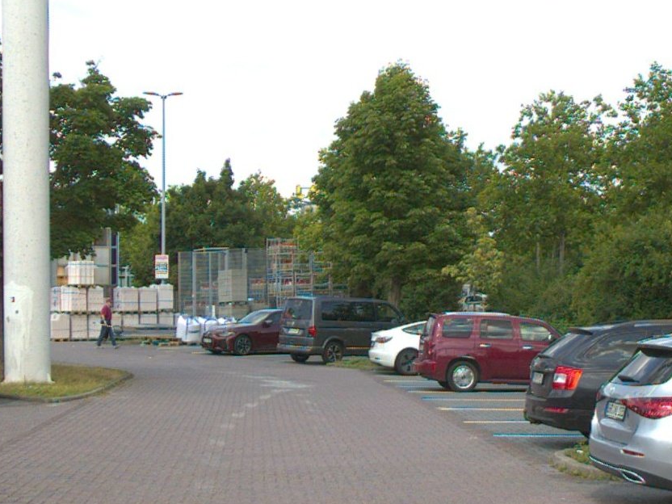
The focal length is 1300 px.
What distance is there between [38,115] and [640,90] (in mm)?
37000

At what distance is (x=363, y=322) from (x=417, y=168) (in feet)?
31.6

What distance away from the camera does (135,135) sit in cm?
2926

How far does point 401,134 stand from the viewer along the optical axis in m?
46.7

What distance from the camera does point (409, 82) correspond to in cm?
4806

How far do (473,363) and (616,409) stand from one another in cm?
1605

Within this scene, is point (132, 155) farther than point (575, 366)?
Yes

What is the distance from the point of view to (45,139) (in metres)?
26.2

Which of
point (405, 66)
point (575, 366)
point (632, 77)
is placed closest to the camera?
point (575, 366)

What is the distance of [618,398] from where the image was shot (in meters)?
10.9

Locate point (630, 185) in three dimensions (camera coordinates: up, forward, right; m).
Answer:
(2.72, 56.46, 12.71)

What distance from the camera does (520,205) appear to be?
6834 centimetres

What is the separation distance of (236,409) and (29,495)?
32.8 ft

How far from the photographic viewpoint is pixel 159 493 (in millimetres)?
11131

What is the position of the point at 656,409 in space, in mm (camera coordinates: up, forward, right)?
(-1155, 10023, 2472)

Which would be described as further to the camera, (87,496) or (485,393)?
(485,393)

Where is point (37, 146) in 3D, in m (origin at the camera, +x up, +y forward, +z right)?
(1.99, 25.96, -5.91)

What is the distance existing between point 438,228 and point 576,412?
3120 centimetres

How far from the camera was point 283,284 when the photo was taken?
210 ft

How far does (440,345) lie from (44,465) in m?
14.5

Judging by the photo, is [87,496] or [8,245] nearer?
[87,496]

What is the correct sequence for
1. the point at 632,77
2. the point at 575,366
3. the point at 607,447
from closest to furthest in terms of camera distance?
the point at 607,447 < the point at 575,366 < the point at 632,77

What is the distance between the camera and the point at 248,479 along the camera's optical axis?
40.2ft
